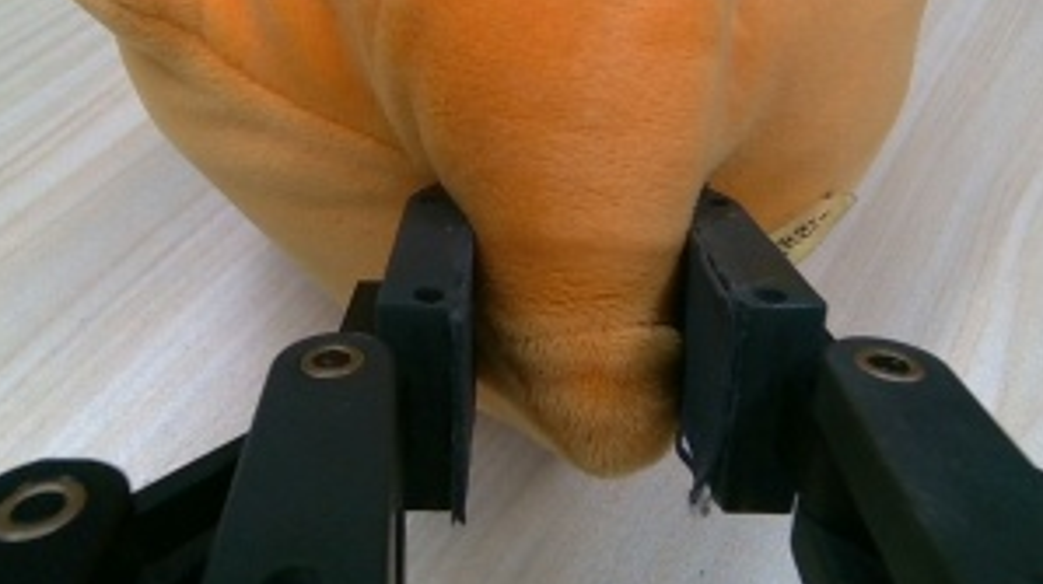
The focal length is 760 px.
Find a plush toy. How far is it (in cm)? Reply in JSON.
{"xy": [568, 50], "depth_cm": 7.8}
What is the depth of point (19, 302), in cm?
15.7
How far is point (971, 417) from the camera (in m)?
0.062
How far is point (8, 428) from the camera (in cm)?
14.2
